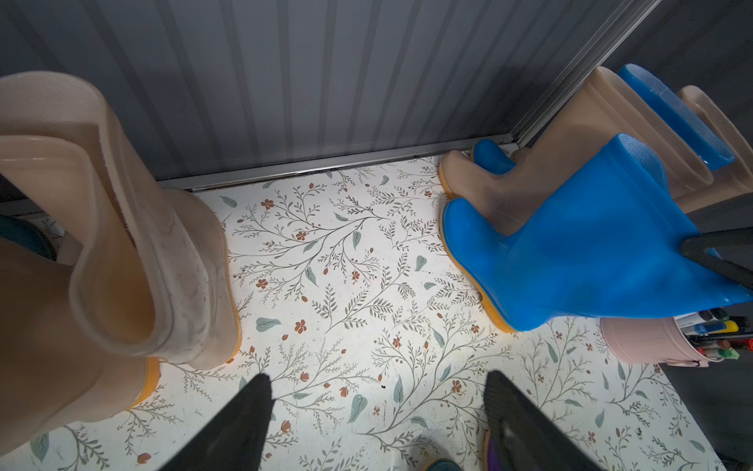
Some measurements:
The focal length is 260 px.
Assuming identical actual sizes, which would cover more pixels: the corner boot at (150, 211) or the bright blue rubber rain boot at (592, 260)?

The corner boot.

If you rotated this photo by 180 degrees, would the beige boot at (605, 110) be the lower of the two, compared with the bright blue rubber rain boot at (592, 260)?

Yes.

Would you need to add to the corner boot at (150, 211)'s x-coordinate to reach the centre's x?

Yes.

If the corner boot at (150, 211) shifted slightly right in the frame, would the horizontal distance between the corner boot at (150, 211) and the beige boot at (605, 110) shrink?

Yes.

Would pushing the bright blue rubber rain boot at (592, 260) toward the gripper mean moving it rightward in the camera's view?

No.

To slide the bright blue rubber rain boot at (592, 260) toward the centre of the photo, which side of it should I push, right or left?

Right.

